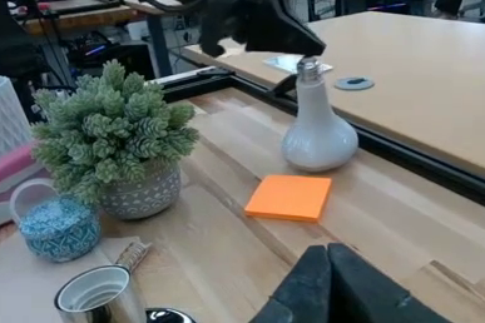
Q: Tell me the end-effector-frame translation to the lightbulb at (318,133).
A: 1.8 cm right / 3.9 cm down / 35.3 cm forward
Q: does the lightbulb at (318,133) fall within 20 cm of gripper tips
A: nope
